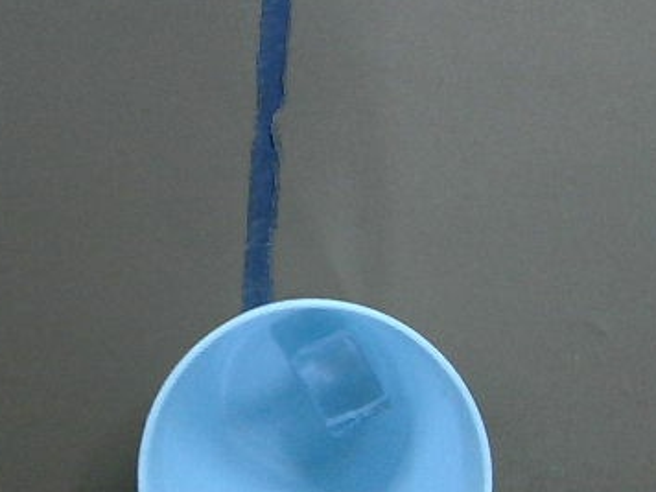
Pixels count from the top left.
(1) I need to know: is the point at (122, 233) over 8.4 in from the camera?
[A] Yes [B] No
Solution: [A]
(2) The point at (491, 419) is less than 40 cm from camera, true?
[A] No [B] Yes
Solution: [B]
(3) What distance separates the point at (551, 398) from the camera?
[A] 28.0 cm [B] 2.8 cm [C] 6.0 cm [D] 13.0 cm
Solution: [A]
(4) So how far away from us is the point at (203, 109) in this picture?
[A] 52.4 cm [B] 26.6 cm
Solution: [B]
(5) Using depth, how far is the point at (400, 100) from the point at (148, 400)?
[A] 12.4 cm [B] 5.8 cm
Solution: [A]
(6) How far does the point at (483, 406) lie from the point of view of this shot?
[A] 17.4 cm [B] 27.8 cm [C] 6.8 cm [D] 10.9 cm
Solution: [B]
